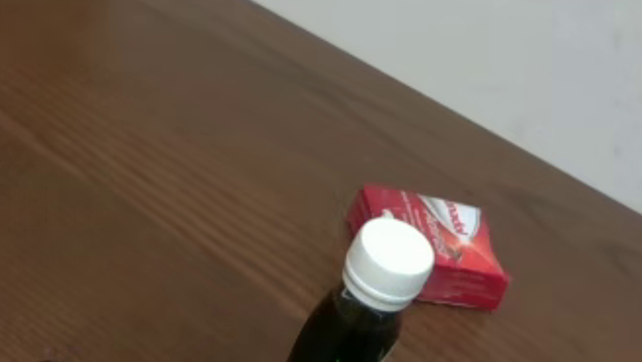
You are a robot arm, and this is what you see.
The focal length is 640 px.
To bring the red box at column 470, row 280 to the horizontal middle of the image, push it to the left.
For the red box at column 470, row 280 to get to the dark bottle, it must be dragged across the image to the left.
toward the red box at column 470, row 280, the camera-relative depth direction for the dark bottle: farther
Along the image's vertical axis, the white cap at column 388, row 267 is displaced from the dark bottle in this direction: up.
